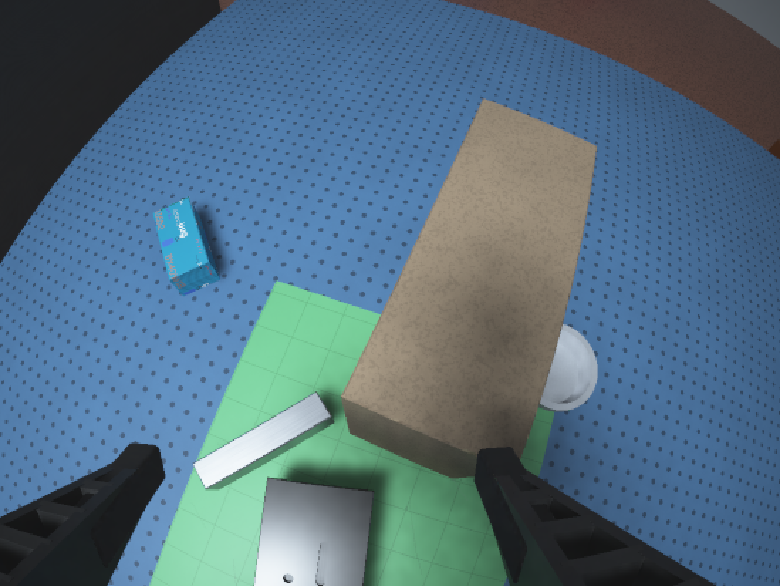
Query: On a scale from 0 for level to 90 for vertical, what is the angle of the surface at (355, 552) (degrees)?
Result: 0 deg
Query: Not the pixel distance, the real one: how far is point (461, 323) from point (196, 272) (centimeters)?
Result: 19.6 centimeters
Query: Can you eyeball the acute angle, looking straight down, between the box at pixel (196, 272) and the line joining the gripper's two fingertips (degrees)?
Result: 66 deg
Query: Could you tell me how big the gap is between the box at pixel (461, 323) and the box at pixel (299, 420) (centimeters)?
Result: 1.1 centimeters
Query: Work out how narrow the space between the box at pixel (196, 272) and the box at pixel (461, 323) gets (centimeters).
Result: 13.3 centimeters
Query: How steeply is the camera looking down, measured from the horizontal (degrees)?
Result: 64 deg
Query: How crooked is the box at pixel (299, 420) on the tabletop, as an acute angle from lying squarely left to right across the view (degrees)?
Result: 34 deg
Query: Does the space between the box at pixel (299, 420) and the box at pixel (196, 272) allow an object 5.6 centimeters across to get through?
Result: yes
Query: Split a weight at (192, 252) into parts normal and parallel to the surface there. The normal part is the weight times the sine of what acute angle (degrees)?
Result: 90 deg
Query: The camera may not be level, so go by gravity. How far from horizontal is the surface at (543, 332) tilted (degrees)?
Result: 0 deg
